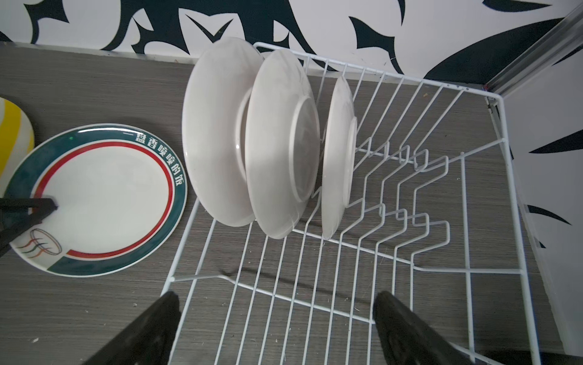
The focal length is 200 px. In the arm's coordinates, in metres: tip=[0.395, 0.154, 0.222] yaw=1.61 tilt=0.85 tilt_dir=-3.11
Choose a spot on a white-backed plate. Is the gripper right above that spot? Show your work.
White-backed plate: at (227, 66)
Going straight down, the gripper lands at: (284, 283)
Gap right in the image: about -0.055 m
Gap up in the image: about 0.176 m
Image right, in the arm's axes = (cos(yaw), sin(yaw)) = (cos(1.61), sin(1.61)) = (-0.039, 0.999)
Image up, in the arm's axes = (-sin(yaw), cos(yaw)) = (-0.999, -0.039)
Move = gap right * image right + gap up * image up = -0.055 * (-0.039, 0.999) + 0.176 * (-0.999, -0.039) = (-0.174, -0.062) m
Goal = tip + move = (0.395, 0.154) + (-0.174, -0.062) = (0.221, 0.092) m
Distance to move = sqrt((-0.174)^2 + (-0.062)^2) = 0.185 m
Lined up (within 0.02 m)? 0.185 >= 0.02, so no
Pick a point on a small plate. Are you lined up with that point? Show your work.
Small plate: at (110, 172)
Going straight down, the gripper lands at: (284, 283)
Gap right in the image: about -0.278 m
Gap up in the image: about 0.149 m
Image right, in the arm's axes = (cos(yaw), sin(yaw)) = (cos(1.61), sin(1.61)) = (-0.039, 0.999)
Image up, in the arm's axes = (-sin(yaw), cos(yaw)) = (-0.999, -0.039)
Move = gap right * image right + gap up * image up = -0.278 * (-0.039, 0.999) + 0.149 * (-0.999, -0.039) = (-0.138, -0.284) m
Goal = tip + move = (0.395, 0.154) + (-0.138, -0.284) = (0.257, -0.130) m
Distance to move = sqrt((-0.138)^2 + (-0.284)^2) = 0.316 m
Lined up (within 0.02 m)? 0.316 >= 0.02, so no
